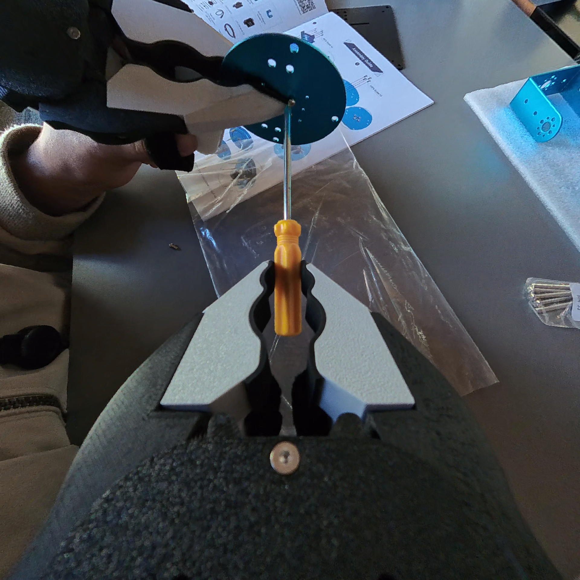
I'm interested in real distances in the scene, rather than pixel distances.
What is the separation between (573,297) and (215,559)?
0.917 ft

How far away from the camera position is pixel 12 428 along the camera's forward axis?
5.73 inches

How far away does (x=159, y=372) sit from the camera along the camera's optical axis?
0.236 feet

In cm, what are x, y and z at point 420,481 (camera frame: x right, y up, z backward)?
(2.5, -3.6, -4.6)

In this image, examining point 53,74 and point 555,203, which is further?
point 555,203

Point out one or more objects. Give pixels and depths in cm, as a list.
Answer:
- disc (301, 81): 14.0 cm
- small screwdriver (287, 282): 14.0 cm
- small screw (291, 101): 15.2 cm
- loose screw (174, 246): 22.8 cm

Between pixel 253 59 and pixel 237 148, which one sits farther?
pixel 237 148

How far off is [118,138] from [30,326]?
161mm

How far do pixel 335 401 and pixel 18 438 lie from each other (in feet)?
0.662

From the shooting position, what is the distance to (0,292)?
0.181 meters

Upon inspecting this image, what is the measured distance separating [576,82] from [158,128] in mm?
393

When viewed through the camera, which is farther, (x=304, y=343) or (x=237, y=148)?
(x=237, y=148)

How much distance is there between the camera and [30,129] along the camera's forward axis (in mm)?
213

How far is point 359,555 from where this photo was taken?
3.8 centimetres

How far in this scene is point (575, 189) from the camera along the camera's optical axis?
22.2 centimetres

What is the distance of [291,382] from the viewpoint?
18.5 cm

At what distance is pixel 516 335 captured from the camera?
0.614 feet

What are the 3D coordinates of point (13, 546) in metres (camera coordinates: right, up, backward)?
(-0.151, -0.141, -0.133)
